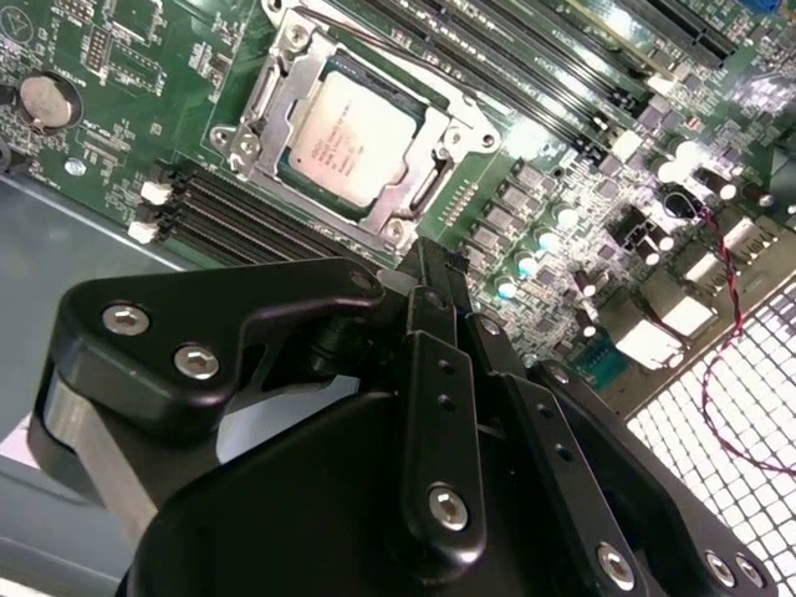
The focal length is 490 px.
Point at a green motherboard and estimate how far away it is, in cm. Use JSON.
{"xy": [578, 102], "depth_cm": 18.4}
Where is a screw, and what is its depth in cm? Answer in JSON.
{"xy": [126, 320], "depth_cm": 7.1}
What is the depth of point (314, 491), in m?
0.066
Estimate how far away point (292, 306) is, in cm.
9.4
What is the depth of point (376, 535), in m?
0.064
